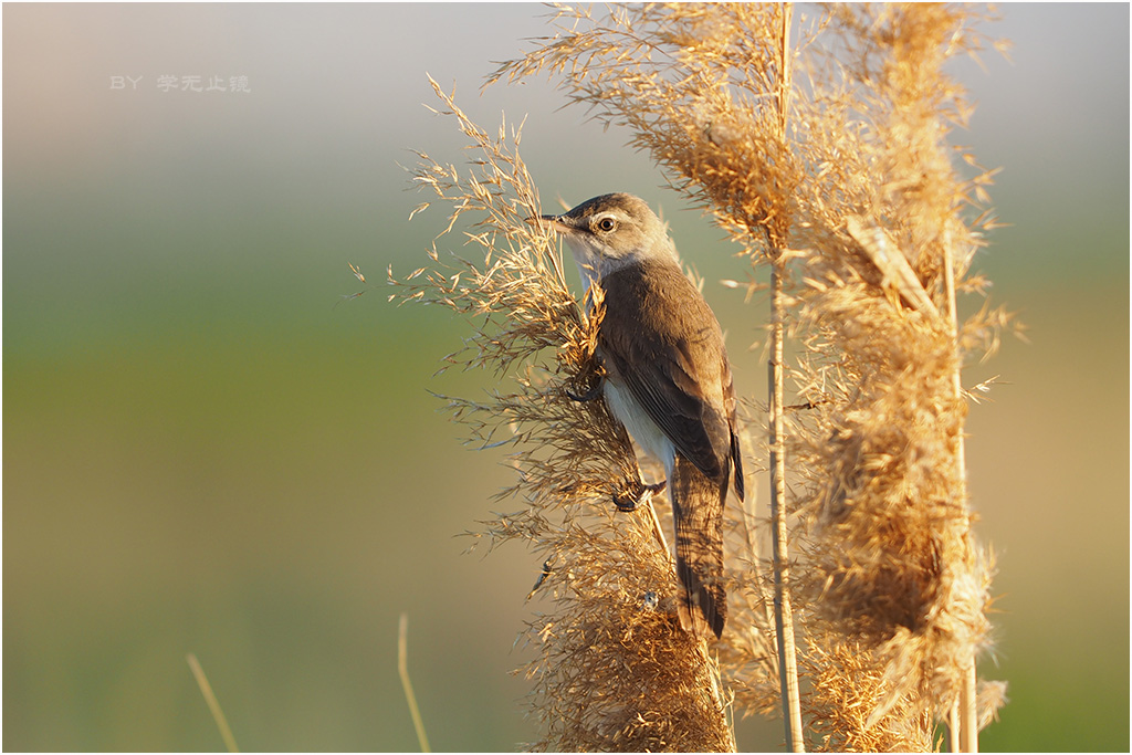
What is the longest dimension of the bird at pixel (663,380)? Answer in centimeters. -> Roughly 17.0cm.
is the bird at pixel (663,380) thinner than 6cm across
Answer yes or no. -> Yes.
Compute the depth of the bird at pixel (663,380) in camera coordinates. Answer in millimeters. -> Roughly 371mm.
